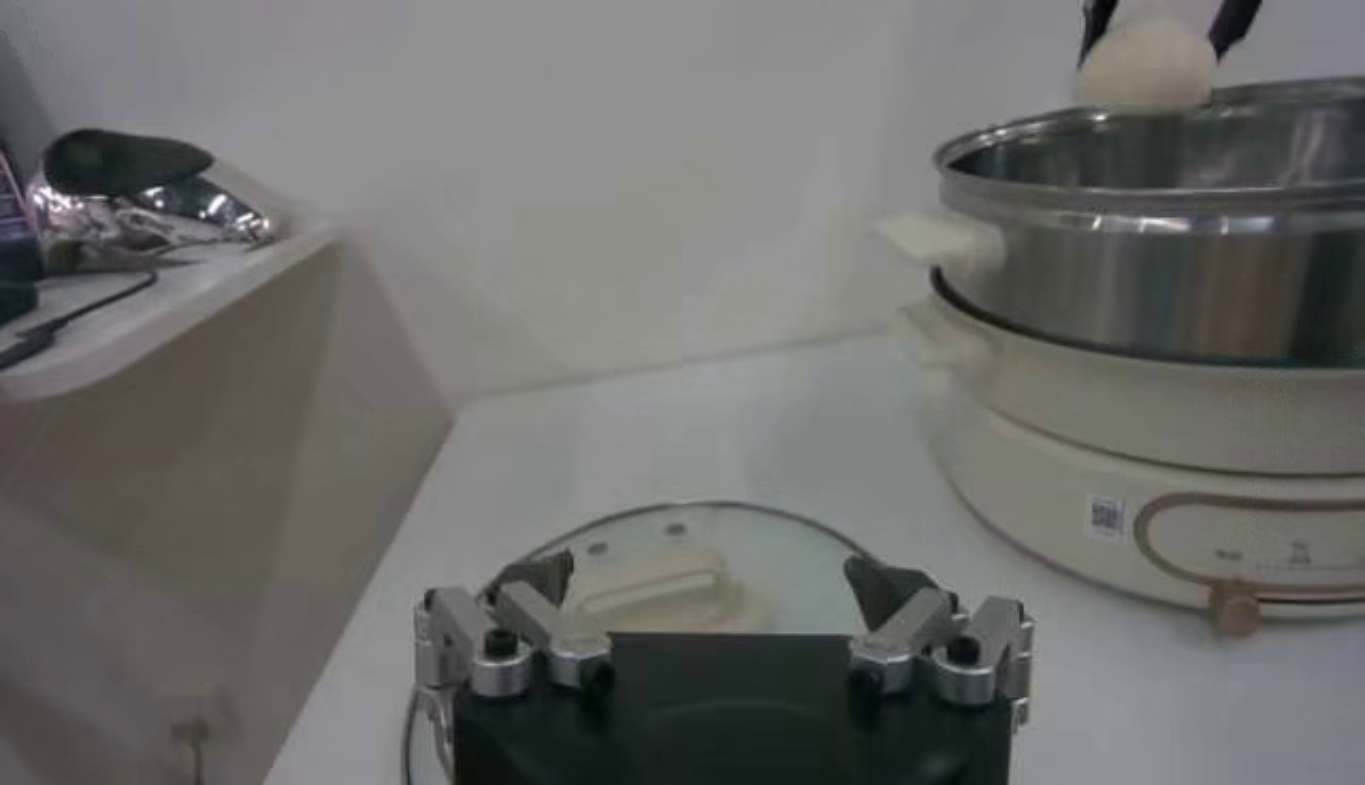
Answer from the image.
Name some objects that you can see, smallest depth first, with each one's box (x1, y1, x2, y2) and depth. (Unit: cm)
- shiny silver black object: [936, 79, 1365, 369], 27.0 cm
- white electric steamer pot: [881, 79, 1365, 636], 30.8 cm
- glass pot lid: [403, 501, 866, 785], 37.0 cm
- shiny silver black object: [28, 130, 284, 275], 56.8 cm

